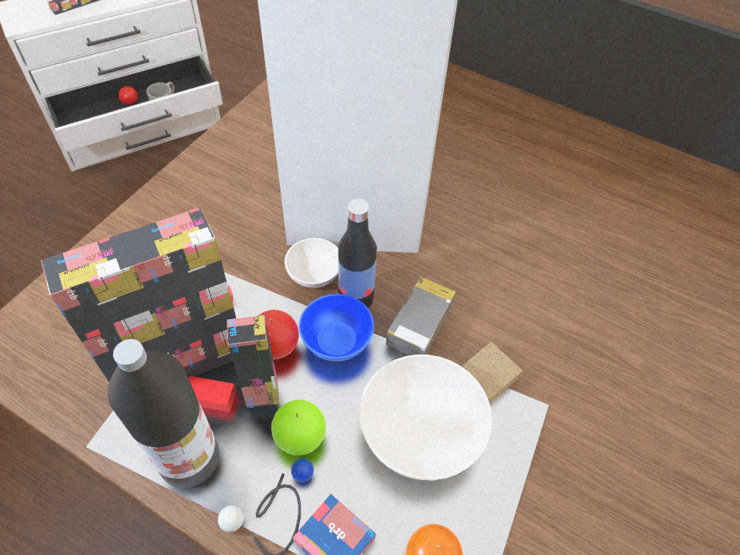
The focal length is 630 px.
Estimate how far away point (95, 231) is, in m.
1.15
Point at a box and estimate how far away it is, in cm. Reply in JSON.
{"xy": [420, 317], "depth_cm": 100.7}
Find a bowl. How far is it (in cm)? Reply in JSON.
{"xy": [312, 262], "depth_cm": 111.6}
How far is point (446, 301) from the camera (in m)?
1.03
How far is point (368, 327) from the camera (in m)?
1.01
